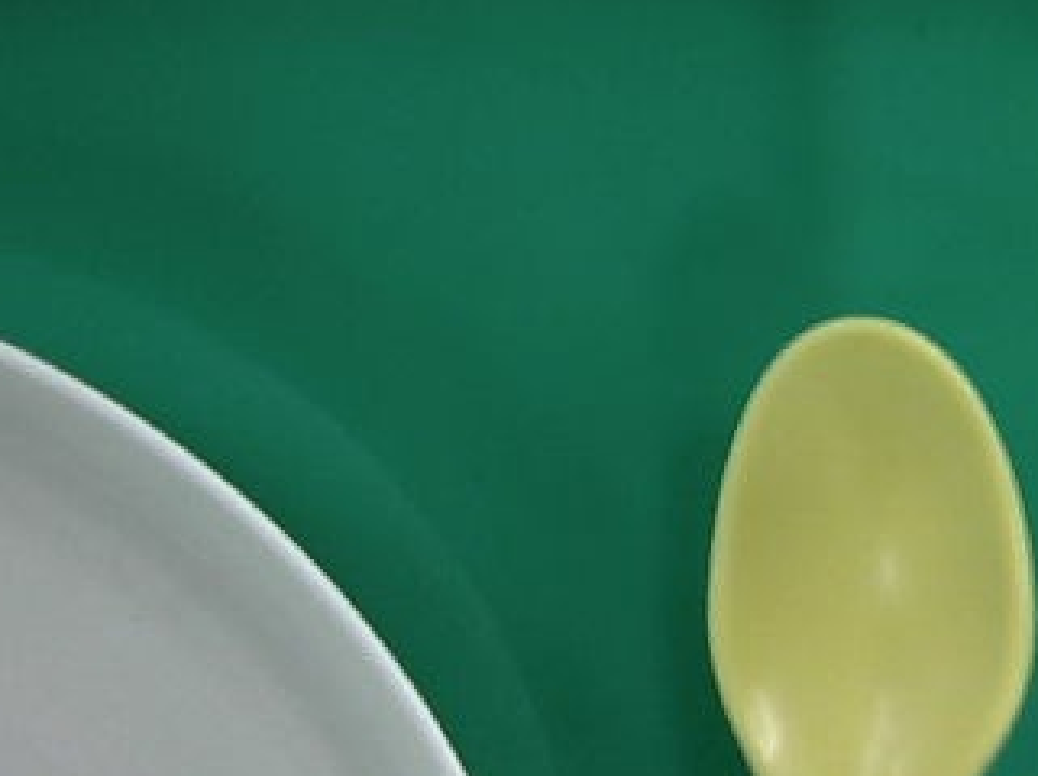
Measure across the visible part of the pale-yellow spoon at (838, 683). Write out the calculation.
Actual span ≈ 3.1 cm
Endpoints: (719, 683), (1026, 683)
Span in pixels = 1026 − 719 = 307 px
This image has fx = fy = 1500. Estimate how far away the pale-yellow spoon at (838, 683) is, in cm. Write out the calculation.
Depth = focal length × actual span ÷ span in pixels = 1500 × 3.1 ÷ 307 = 15.1 cm
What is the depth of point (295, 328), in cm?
16.5
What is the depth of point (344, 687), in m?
0.156
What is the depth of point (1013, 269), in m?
0.170
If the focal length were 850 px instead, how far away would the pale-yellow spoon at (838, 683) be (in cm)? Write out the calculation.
Depth = focal length × actual span ÷ span in pixels = 850 × 3.1 ÷ 307 = 8.6 cm
